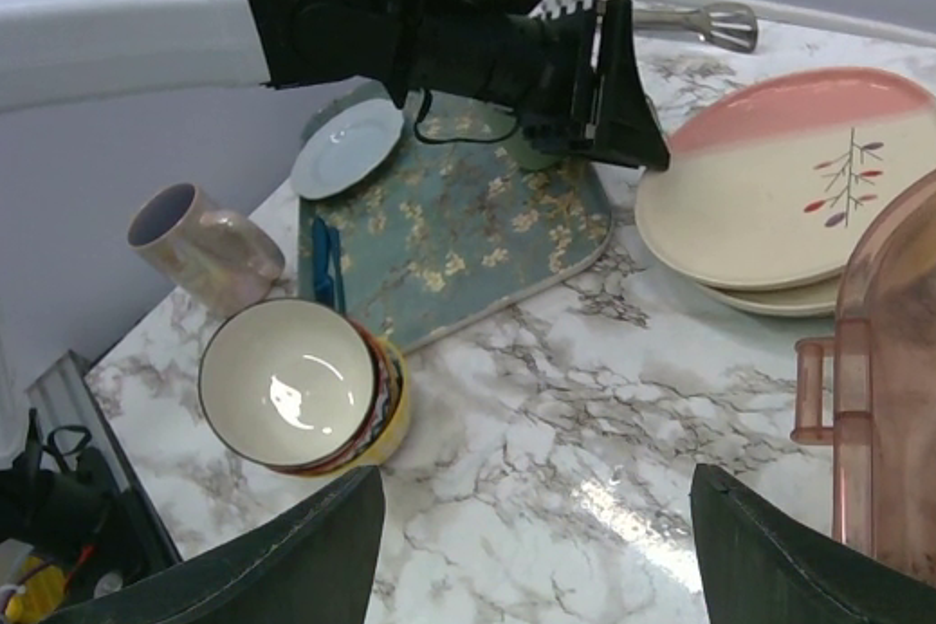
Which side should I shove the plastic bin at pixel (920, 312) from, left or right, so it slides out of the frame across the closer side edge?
left
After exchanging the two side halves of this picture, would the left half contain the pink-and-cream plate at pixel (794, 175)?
yes
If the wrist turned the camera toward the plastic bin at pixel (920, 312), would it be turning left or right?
right
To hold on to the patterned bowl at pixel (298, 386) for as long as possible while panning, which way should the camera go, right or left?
left
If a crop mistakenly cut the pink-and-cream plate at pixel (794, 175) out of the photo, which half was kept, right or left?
left
